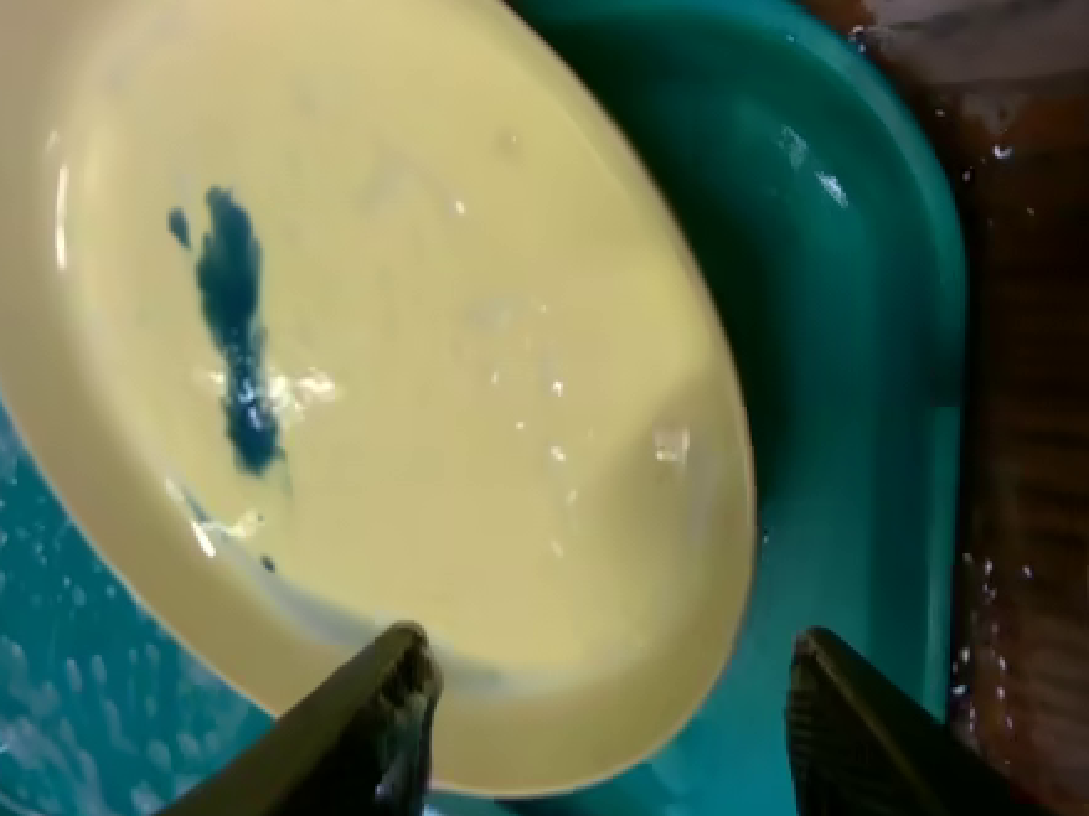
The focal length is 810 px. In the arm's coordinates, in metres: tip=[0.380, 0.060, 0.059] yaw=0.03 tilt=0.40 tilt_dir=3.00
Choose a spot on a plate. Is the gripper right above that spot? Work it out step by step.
Plate: at (351, 336)
Going straight down, the gripper lands at: (719, 483)
Offset right in the picture ≈ -0.078 m
Offset up in the picture ≈ 0.015 m
Picture right, in the arm's axes = (cos(yaw), sin(yaw)) = (cos(0.03), sin(0.03)) = (1.000, 0.030)
Picture up, in the arm's axes = (-sin(yaw), cos(yaw)) = (-0.030, 1.000)
Move = offset right × picture right + offset up × picture up = -0.078 × (1.000, 0.030) + 0.015 × (-0.030, 1.000) = (-0.078, 0.013) m
Target = tip + move = (0.380, 0.060) + (-0.078, 0.013) = (0.302, 0.073) m
Length of the move = √((-0.078)² + 0.013²) = 0.079 m
Lined up (within 0.02 m)? 0.079 ≥ 0.02, so no
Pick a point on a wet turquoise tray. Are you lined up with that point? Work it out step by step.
Wet turquoise tray: at (58, 720)
Going straight down, the gripper lands at: (719, 483)
Offset right in the picture ≈ -0.254 m
Offset up in the picture ≈ -0.165 m
Picture right, in the arm's axes = (cos(yaw), sin(yaw)) = (cos(0.03), sin(0.03)) = (1.000, 0.030)
Picture up, in the arm's axes = (-sin(yaw), cos(yaw)) = (-0.030, 1.000)
Move = offset right × picture right + offset up × picture up = -0.254 × (1.000, 0.030) + (-0.165) × (-0.030, 1.000) = (-0.249, -0.173) m
Target = tip + move = (0.380, 0.060) + (-0.249, -0.173) = (0.131, -0.113) m
Length of the move = √((-0.249)² + (-0.173)²) = 0.303 m
Lined up (within 0.02 m)? 0.303 ≥ 0.02, so no
